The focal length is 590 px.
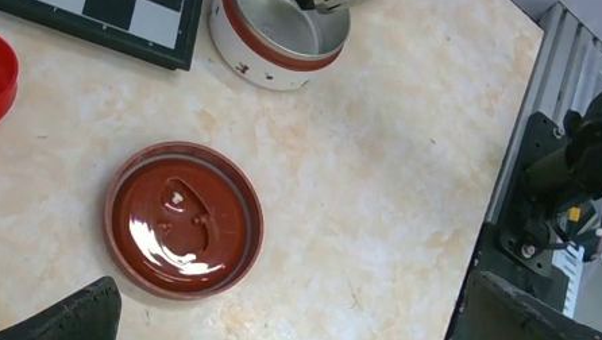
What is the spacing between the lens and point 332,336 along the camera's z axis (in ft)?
1.487

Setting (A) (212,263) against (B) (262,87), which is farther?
(B) (262,87)

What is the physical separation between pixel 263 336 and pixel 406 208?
19.1 centimetres

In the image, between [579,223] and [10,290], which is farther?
[579,223]

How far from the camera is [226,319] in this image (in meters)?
0.418

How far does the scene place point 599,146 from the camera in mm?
523

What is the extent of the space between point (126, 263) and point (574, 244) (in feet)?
1.561

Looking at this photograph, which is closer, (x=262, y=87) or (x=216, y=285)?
(x=216, y=285)

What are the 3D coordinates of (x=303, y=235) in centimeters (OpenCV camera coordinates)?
(0.1, 5.4, 47.7)

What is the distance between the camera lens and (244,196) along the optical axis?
1.478ft

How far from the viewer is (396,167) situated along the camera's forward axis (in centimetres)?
55.4

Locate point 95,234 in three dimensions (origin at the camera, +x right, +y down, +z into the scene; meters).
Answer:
(-0.142, 0.044, 0.398)

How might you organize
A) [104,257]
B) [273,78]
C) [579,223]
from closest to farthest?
[104,257] < [273,78] < [579,223]

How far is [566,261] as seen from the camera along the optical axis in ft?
2.005

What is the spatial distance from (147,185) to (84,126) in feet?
0.211

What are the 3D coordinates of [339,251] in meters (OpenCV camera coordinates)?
(0.032, 0.069, 0.488)

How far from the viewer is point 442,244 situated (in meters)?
0.545

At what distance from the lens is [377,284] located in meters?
0.493

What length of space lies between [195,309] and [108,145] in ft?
0.446

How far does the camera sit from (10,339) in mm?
96

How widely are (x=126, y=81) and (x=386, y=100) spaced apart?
254 mm

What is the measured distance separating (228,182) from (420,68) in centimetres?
27.8

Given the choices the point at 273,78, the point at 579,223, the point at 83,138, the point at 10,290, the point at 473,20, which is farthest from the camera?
the point at 473,20
